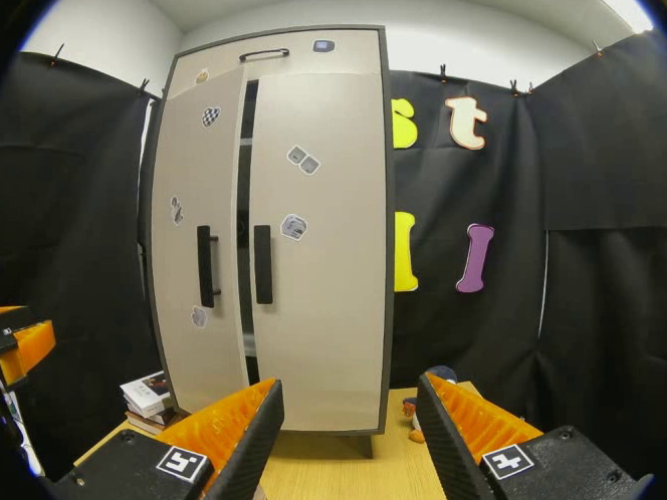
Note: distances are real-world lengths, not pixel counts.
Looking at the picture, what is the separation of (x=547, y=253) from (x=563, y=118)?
2.246 ft

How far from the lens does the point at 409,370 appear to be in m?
1.107

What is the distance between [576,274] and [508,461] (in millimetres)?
1309

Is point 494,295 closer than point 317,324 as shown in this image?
No

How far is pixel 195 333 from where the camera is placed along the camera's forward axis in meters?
0.561

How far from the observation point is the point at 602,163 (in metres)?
0.835

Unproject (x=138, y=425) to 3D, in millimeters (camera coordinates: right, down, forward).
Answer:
(-590, 580, 667)

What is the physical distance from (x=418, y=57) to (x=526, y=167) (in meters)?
0.712

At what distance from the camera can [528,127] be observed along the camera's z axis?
3.726ft

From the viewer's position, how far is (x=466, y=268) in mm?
1095

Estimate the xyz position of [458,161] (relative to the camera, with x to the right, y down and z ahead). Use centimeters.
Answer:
(46.0, -37.8, 107.3)

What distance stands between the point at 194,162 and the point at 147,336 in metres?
1.217

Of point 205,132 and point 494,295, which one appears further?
point 494,295

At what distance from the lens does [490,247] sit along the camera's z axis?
111.1 cm

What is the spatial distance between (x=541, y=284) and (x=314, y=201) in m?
1.140

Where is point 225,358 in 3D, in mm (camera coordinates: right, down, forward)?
(-202, 227, 533)

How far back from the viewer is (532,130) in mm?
1136

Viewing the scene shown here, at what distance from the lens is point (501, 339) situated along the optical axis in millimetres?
1133

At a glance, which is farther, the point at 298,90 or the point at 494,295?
the point at 494,295

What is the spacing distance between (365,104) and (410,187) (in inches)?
23.23

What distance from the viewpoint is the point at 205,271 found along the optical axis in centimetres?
51.2
